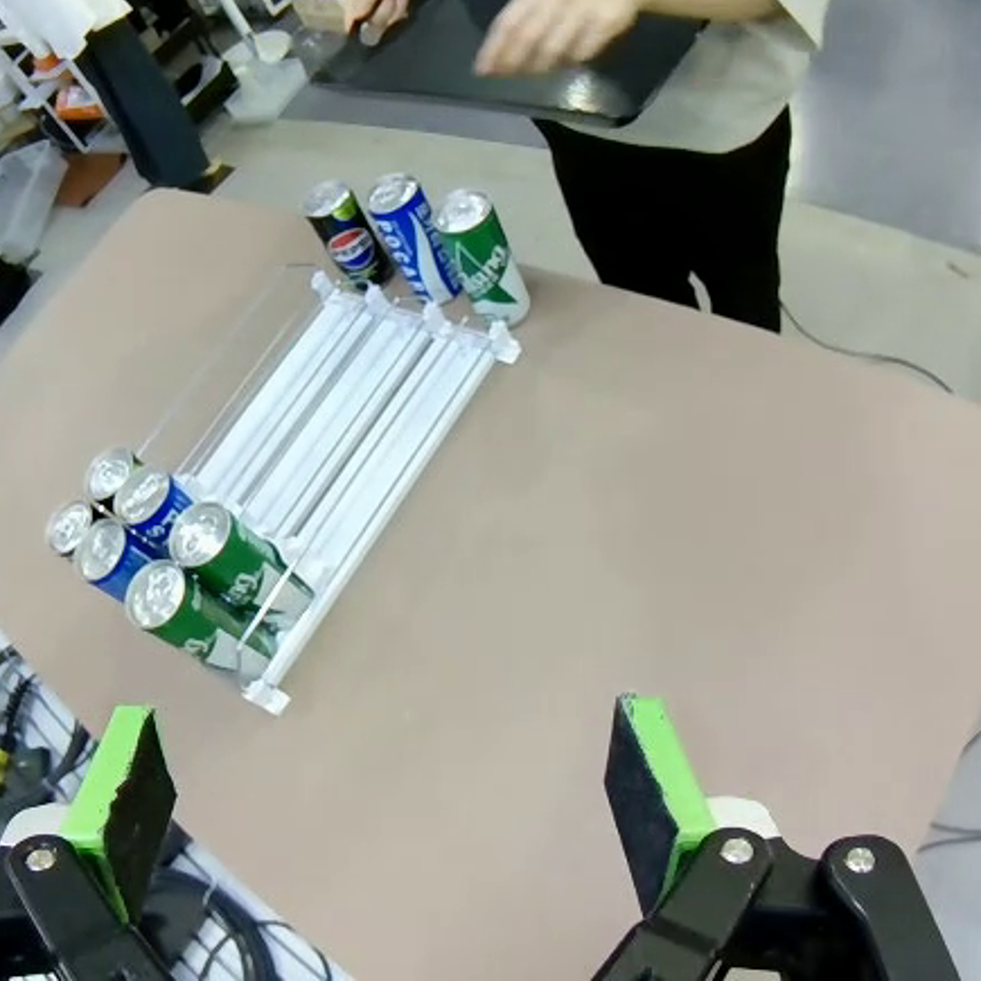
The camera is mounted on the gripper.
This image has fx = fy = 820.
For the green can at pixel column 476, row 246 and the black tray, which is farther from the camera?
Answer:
the black tray
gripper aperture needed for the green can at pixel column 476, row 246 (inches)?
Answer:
1.9 inches
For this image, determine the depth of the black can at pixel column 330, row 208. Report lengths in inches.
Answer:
29.7 inches
